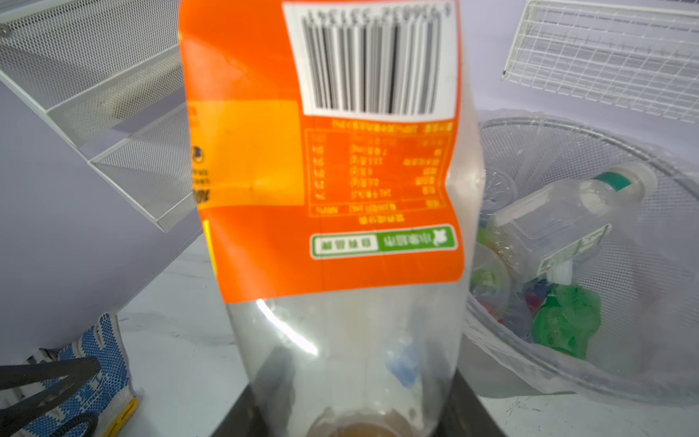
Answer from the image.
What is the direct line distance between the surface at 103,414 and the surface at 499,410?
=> 0.574 meters
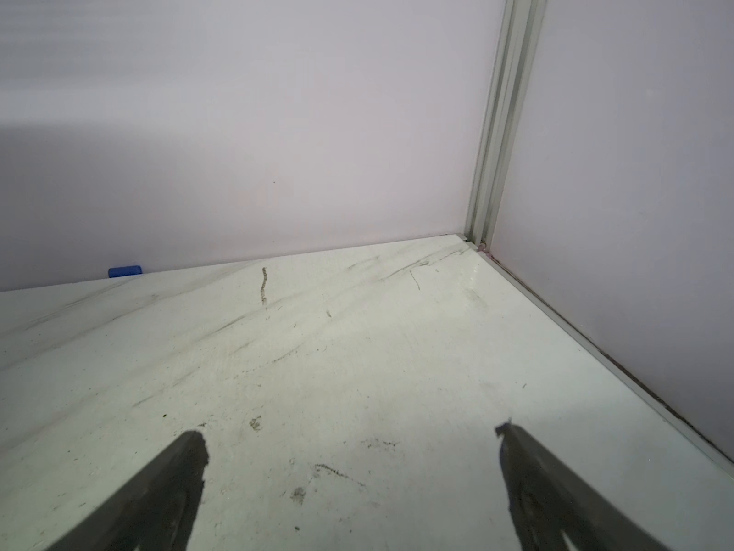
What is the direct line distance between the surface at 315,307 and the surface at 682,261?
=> 0.321 meters
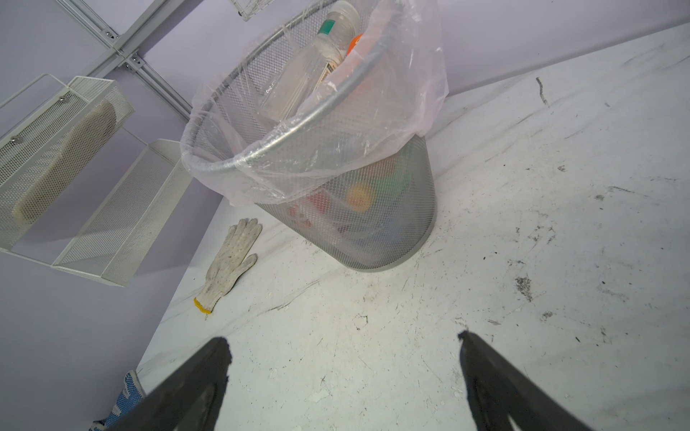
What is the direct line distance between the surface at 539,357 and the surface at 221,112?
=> 0.461 meters
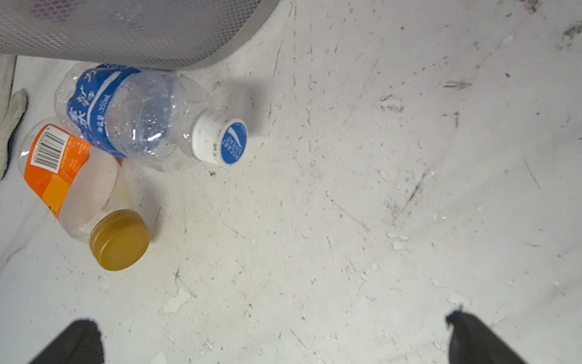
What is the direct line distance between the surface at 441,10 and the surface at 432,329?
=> 0.156 meters
